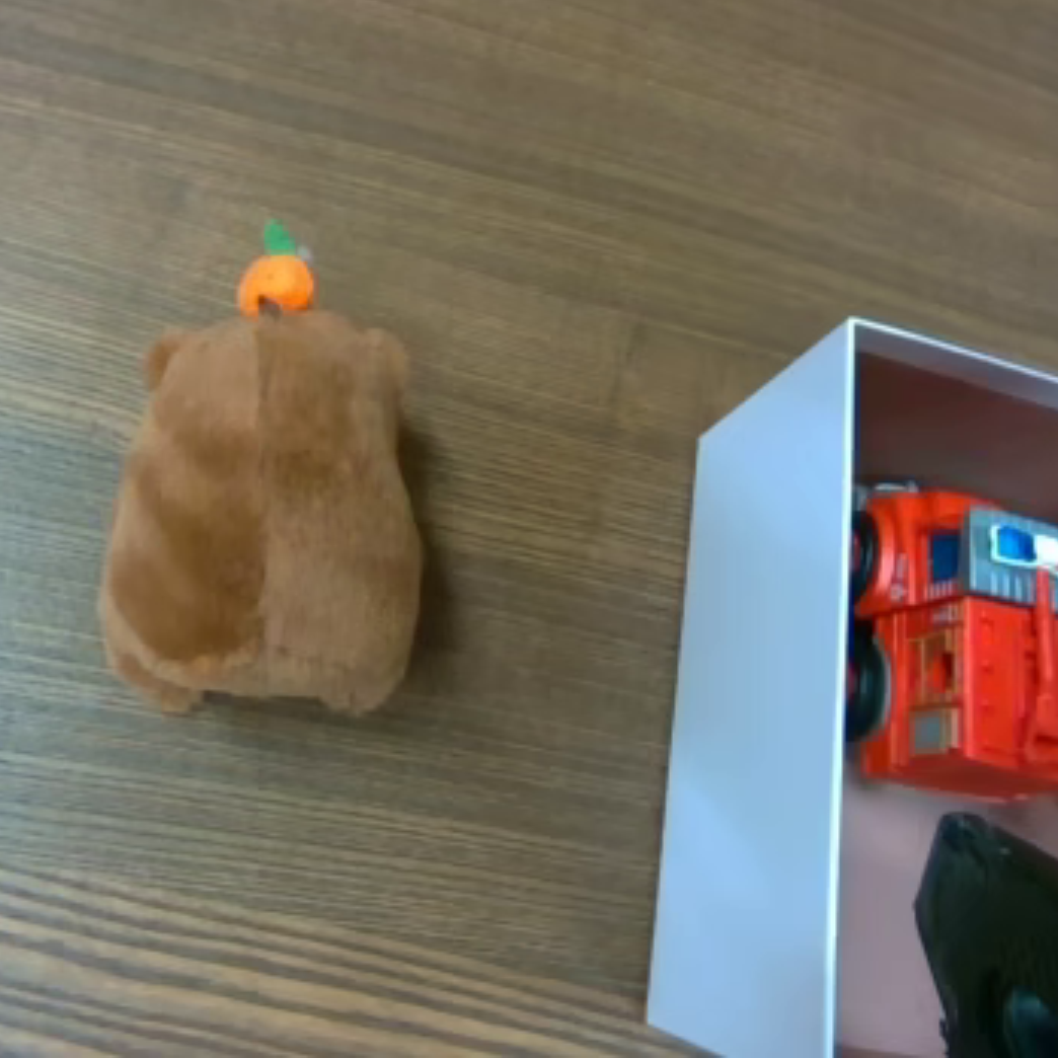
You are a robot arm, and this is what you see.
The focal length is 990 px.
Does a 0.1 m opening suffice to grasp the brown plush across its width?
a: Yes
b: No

a

